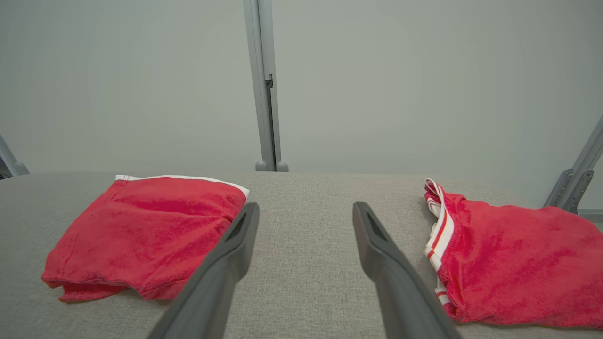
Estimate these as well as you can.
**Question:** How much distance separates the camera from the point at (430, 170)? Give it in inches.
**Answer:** The point at (430, 170) has a depth from the camera of 29.9 in.

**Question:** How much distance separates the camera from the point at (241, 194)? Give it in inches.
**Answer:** The point at (241, 194) has a depth from the camera of 11.5 in.

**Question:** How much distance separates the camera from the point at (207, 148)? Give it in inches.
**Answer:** The point at (207, 148) has a depth from the camera of 30.9 in.

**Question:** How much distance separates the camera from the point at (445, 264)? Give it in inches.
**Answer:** The point at (445, 264) has a depth from the camera of 8.2 in.

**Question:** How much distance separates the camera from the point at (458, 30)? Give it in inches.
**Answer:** The point at (458, 30) has a depth from the camera of 22.3 in.

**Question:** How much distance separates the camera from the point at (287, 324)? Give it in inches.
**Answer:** The point at (287, 324) has a depth from the camera of 7.2 in.

